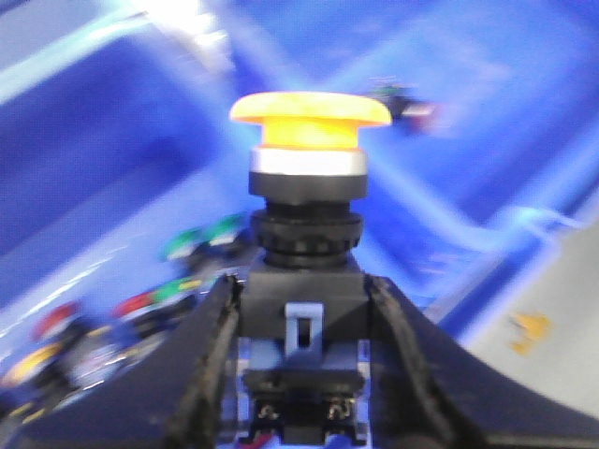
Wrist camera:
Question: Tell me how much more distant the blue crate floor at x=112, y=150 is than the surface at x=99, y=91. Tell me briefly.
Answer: 6.1 cm more distance.

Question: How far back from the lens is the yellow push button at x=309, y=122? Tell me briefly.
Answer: Approximately 10.1 cm.

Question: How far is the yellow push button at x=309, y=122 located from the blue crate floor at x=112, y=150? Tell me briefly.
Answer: I'd say 38.5 cm.

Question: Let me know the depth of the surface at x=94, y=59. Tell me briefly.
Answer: That's 35.4 cm.

